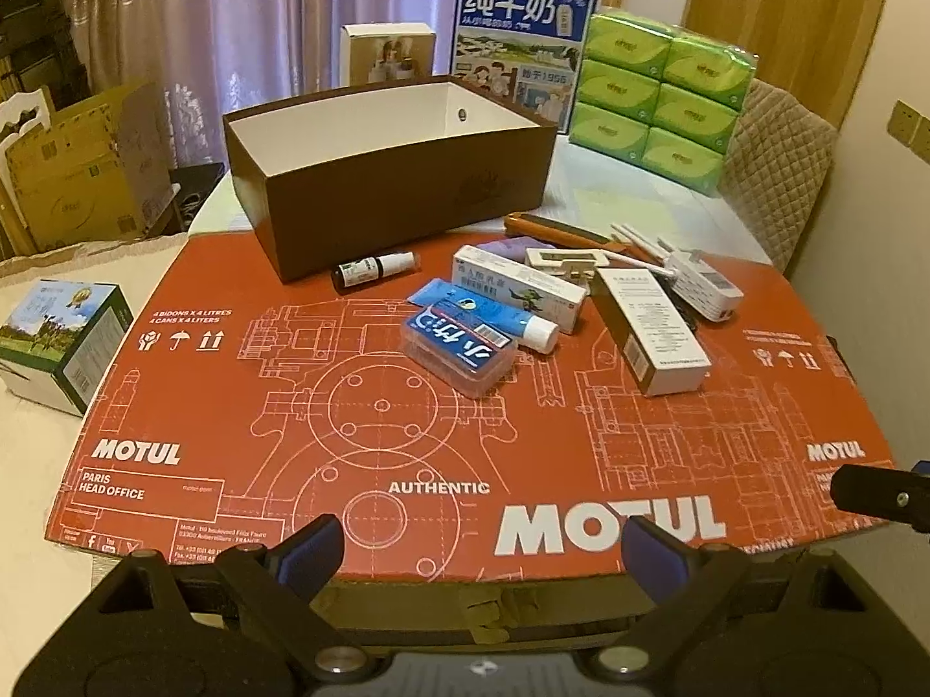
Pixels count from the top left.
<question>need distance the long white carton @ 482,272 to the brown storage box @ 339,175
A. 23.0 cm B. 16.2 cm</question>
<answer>B</answer>
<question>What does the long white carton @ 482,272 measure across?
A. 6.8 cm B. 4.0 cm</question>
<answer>B</answer>
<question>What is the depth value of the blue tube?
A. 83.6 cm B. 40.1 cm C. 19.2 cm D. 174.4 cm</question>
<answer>B</answer>
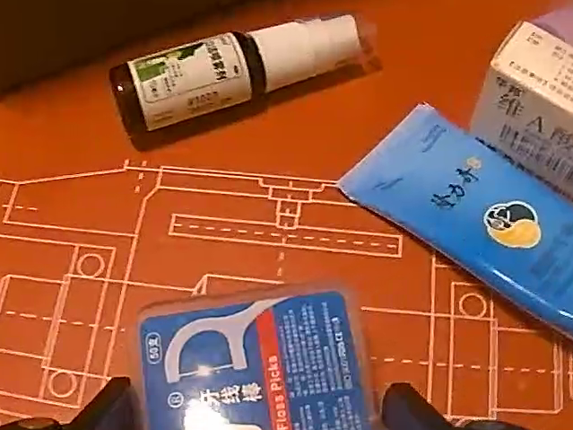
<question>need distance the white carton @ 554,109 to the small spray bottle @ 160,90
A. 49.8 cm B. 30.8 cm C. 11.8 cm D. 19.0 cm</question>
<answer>C</answer>
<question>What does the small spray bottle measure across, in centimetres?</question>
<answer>2.4 cm</answer>
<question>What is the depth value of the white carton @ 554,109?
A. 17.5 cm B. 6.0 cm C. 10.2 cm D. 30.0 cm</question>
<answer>A</answer>
